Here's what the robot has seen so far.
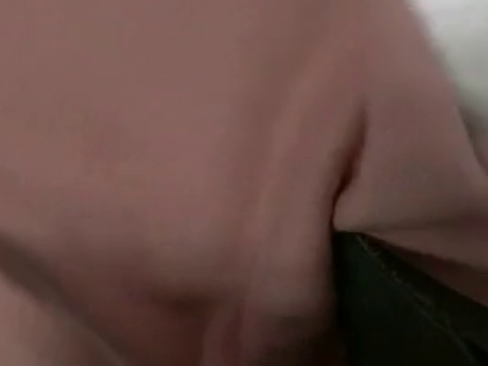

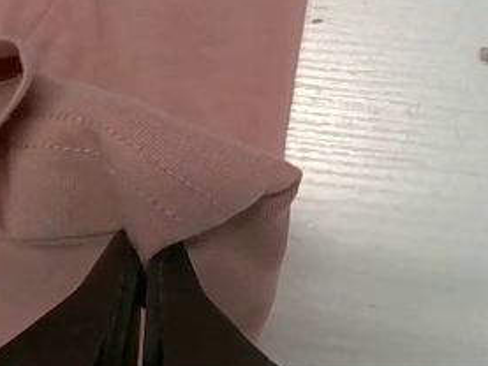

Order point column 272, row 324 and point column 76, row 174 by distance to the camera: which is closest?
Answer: point column 76, row 174
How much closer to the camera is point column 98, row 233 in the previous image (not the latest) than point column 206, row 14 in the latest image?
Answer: 5.9cm
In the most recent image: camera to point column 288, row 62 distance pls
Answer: about 22.1cm
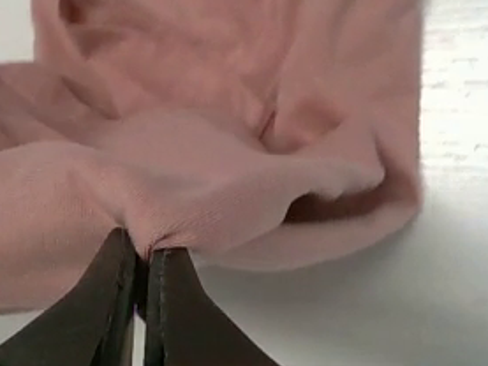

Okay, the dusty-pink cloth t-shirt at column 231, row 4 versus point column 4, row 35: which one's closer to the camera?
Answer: the dusty-pink cloth t-shirt at column 231, row 4
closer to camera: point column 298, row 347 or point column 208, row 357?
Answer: point column 208, row 357
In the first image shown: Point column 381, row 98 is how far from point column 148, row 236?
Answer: about 5.7cm
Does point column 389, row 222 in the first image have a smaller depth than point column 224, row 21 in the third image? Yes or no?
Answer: yes
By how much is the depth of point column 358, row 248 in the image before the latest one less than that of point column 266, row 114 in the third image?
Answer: 11.8cm
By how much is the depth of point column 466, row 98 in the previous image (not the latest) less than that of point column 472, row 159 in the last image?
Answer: 8.8cm
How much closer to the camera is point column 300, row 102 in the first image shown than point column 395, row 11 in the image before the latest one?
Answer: 8.7cm
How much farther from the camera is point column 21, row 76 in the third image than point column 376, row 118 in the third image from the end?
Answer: 24.0cm
